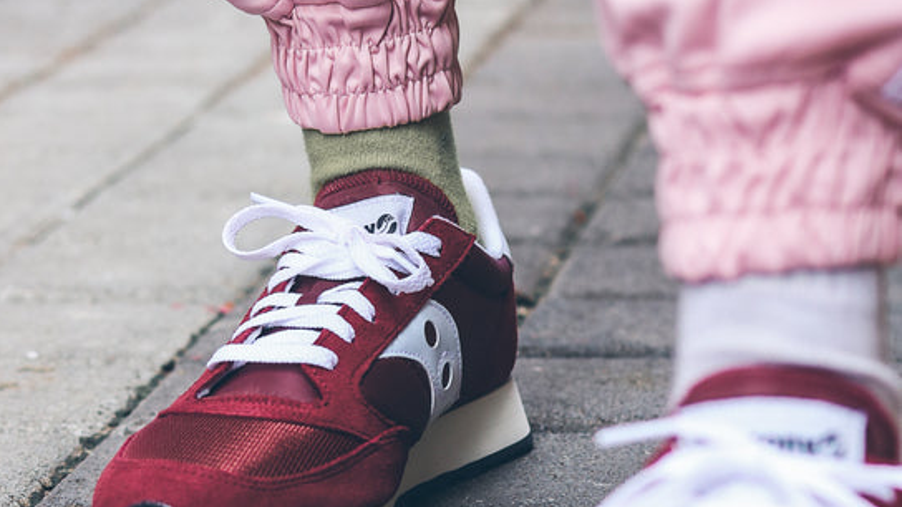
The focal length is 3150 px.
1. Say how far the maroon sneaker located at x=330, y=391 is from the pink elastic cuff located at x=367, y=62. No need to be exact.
0.2 m
